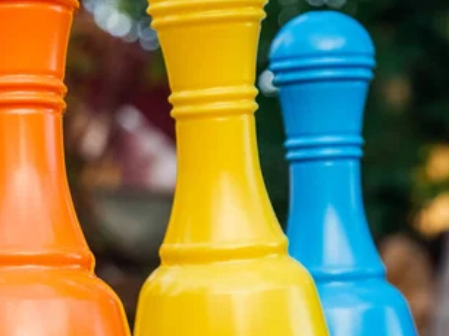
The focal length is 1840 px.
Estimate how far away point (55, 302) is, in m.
0.577
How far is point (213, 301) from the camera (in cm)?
63.4
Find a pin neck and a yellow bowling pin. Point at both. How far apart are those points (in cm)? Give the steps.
Pin neck: pixel (19, 185), depth ≈ 59.0 cm
Yellow bowling pin: pixel (235, 327), depth ≈ 63.0 cm
Difference in the image plane ≈ 8.7 cm
Depth difference = 63.0 - 59.0 = 4.0 cm
Straight-line distance = √(difference in the image plane² + depth difference²) = √(8.7² + 4.0²) = 9.6 cm
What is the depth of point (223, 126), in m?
0.644
